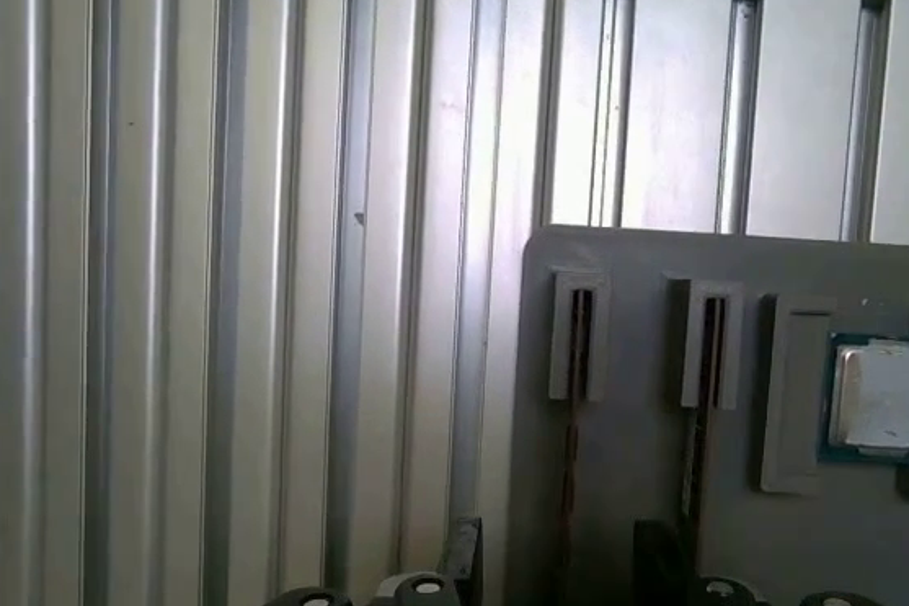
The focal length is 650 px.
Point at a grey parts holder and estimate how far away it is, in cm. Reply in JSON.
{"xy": [712, 327], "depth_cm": 18.1}
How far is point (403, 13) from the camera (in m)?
0.196
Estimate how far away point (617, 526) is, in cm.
19.8
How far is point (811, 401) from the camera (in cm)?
18.5
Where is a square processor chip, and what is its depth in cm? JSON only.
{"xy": [886, 381], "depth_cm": 18.2}
